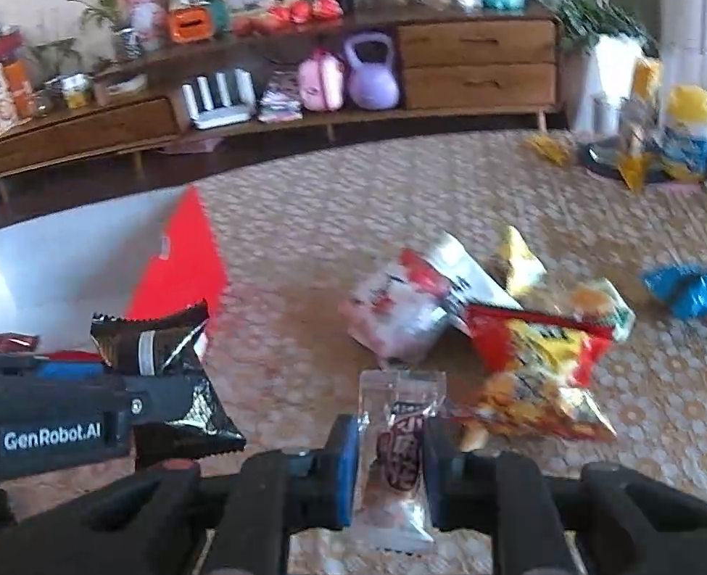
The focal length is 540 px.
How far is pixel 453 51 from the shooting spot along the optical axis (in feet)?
5.206

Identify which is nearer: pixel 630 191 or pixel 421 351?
pixel 421 351

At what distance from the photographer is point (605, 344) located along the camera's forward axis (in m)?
0.338

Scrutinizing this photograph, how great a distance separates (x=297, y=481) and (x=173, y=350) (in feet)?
0.448

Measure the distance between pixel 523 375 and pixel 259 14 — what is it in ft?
5.794

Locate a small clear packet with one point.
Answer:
[396, 461]

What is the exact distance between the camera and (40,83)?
210.5 centimetres

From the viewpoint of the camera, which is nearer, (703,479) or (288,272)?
(703,479)

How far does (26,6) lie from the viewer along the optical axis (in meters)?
1.930

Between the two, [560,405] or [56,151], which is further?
[56,151]

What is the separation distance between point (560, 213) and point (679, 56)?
1.396m

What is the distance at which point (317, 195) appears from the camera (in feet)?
2.137

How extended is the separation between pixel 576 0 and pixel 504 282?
152.7cm

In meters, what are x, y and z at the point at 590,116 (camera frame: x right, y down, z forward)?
(0.800, -0.592, 1.658)

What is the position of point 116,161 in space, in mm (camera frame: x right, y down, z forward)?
(-1093, -579, 2273)

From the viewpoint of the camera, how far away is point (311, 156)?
744mm

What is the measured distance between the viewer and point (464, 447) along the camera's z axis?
330 mm

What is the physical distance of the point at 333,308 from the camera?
0.476 metres
